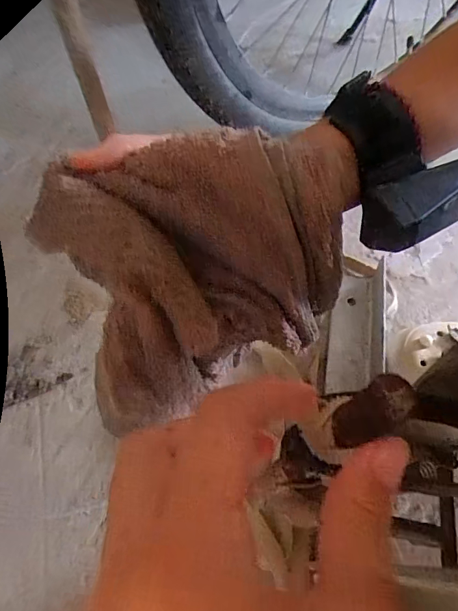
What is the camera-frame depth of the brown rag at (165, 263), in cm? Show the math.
Opposite edges: (45, 252), (300, 150)
Actual size parallel to the image plane ≈ 13.3 cm
Size in pixels = √((300 - 45)² + (252 - 150)²) = 275 px
Focal length ≈ 410 px
Distance = focal length × actual size / size in pixels = 410 × 13.3 / 275 = 19.8 cm
